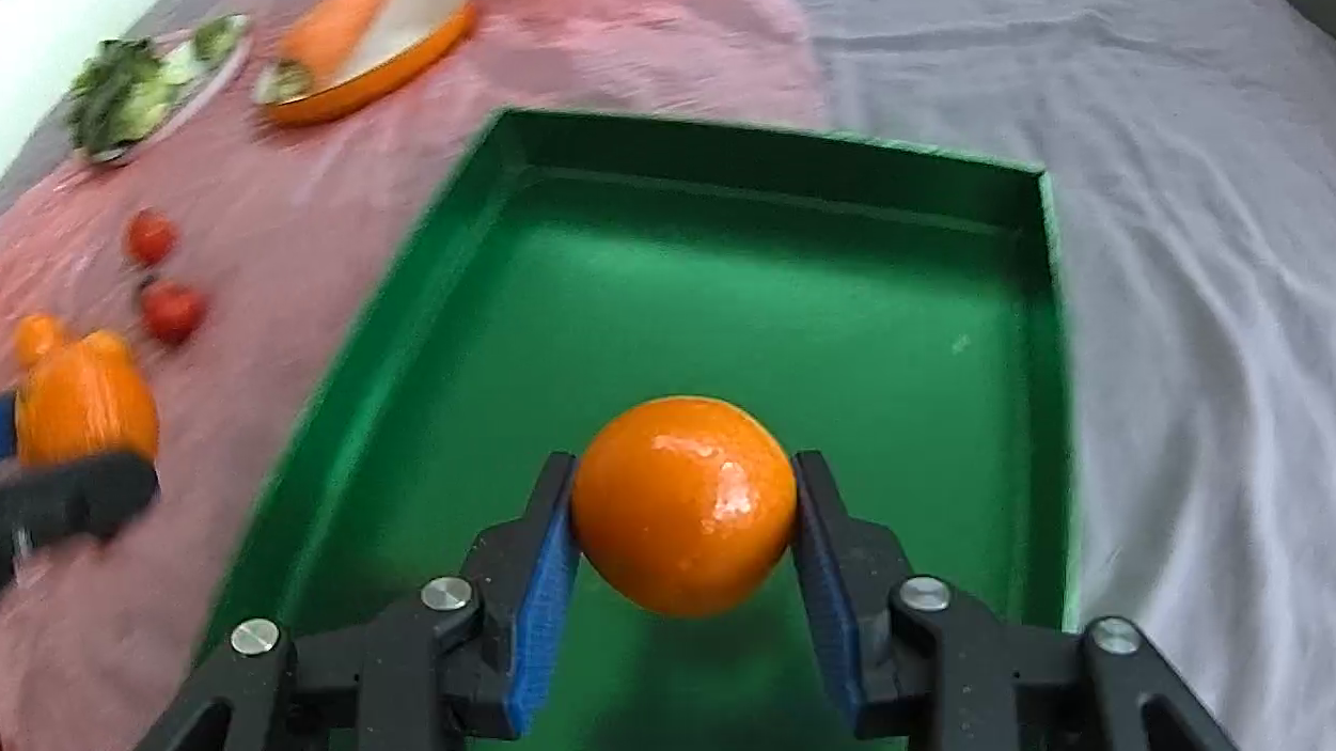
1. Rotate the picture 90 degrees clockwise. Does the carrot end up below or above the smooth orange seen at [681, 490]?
above
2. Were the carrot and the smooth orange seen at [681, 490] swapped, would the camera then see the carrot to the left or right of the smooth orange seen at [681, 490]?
right
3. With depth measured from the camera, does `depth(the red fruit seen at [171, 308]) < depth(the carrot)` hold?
yes
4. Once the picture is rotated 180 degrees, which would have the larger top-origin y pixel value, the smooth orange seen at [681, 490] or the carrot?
the carrot
